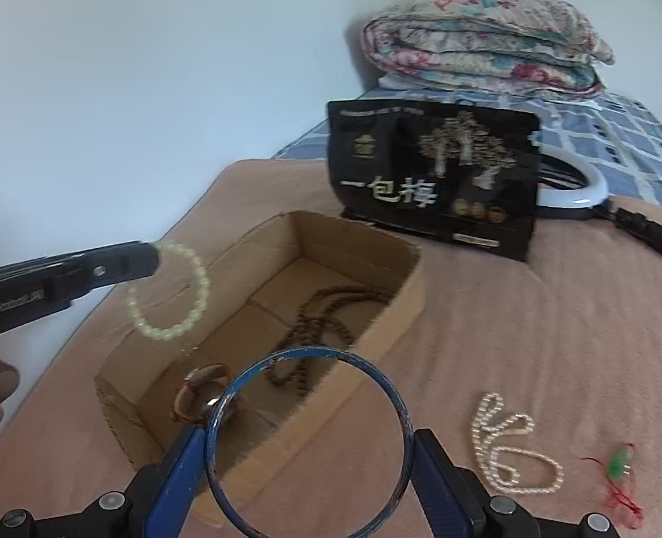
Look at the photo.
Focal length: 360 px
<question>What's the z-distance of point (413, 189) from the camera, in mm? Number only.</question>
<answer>373</answer>
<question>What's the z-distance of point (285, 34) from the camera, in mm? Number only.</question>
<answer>724</answer>
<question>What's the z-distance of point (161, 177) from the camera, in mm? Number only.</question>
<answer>536</answer>
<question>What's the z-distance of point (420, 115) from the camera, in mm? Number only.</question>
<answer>335</answer>
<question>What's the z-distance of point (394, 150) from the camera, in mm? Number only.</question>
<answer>368</answer>
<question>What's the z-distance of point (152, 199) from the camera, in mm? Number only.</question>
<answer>529</answer>
